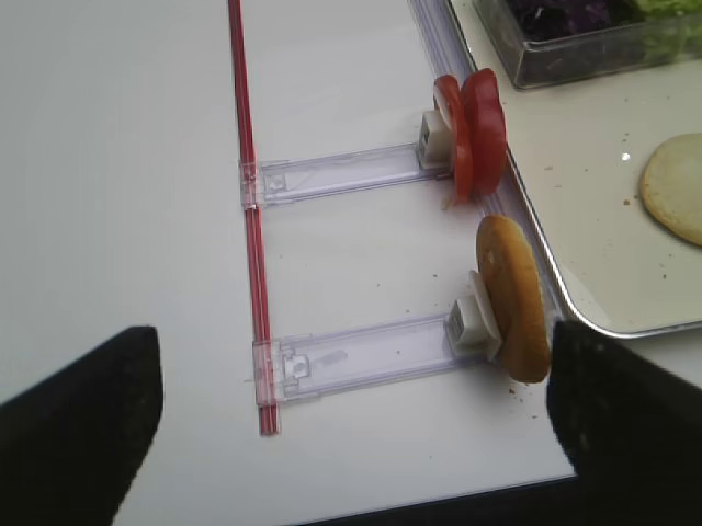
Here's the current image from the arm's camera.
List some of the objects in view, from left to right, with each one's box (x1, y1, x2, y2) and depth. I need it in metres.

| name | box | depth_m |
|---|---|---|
| red strip | [228, 0, 279, 435] | 0.315 |
| white plastic block | [418, 110, 454, 169] | 0.368 |
| red tomato slice | [434, 76, 474, 203] | 0.358 |
| white plastic block | [446, 271, 501, 361] | 0.289 |
| red tomato slice | [461, 69, 507, 195] | 0.347 |
| clear plastic container | [475, 0, 702, 89] | 0.405 |
| round flat bread | [477, 216, 551, 382] | 0.258 |
| round flat bread | [639, 134, 702, 245] | 0.365 |

